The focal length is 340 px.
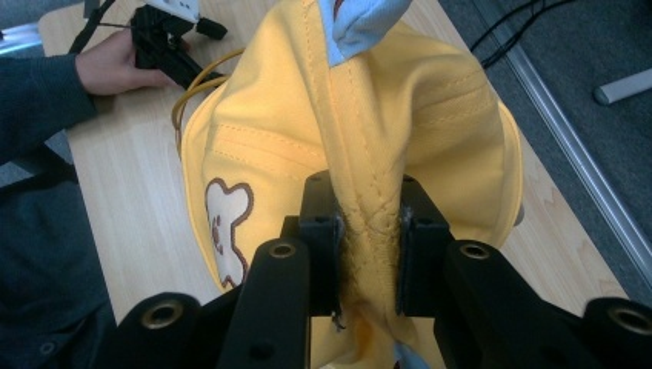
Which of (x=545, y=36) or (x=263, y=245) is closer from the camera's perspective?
(x=263, y=245)

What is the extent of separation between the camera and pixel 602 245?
3.554ft

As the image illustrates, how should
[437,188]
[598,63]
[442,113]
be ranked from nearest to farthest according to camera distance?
[442,113]
[437,188]
[598,63]

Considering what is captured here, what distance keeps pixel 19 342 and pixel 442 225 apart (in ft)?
1.641

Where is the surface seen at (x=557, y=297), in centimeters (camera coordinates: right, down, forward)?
(30.0, 14.7, 42.9)

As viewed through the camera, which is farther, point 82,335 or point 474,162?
point 82,335

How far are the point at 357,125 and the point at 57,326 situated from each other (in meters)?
0.494

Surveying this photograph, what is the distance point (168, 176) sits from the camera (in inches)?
17.57

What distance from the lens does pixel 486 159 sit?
0.467 ft

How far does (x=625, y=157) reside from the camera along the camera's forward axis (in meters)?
1.161

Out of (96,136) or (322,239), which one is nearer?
(322,239)

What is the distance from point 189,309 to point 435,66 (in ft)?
0.305

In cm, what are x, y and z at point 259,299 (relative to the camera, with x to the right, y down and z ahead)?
(-1.1, 2.0, 5.8)

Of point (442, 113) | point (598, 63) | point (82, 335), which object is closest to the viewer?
point (442, 113)

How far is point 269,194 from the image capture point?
0.116 metres

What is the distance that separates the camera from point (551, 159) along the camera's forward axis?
1.155 meters

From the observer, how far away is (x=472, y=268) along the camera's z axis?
0.218 feet

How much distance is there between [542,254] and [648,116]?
1221mm

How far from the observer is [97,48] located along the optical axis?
41.2 centimetres

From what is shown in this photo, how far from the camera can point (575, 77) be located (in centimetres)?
123.9

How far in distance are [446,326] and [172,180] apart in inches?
17.31

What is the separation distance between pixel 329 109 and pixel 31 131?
49.7 cm

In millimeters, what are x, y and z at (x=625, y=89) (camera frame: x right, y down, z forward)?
(1080, -339, 1196)
